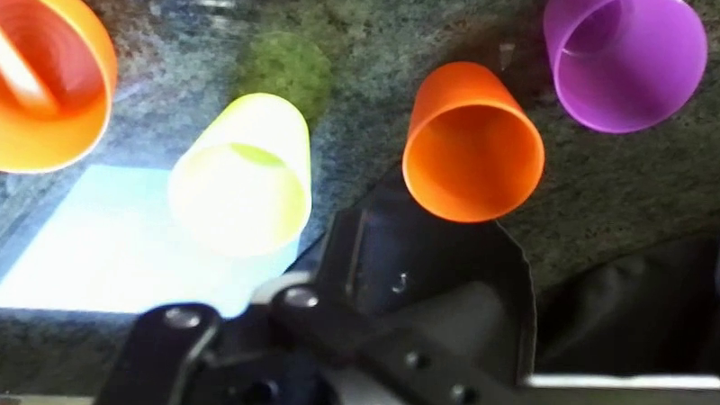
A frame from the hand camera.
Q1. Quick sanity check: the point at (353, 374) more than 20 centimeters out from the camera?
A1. no

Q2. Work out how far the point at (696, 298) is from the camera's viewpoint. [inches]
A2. Somewhere near 19.9 inches.

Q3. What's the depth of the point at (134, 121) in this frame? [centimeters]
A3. Roughly 44.3 centimeters from the viewpoint.

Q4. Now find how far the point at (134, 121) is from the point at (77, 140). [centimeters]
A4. Looks like 4.1 centimeters.

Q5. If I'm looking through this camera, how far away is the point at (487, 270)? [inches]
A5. The depth is 19.2 inches.

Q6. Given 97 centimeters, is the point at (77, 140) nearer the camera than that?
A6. yes

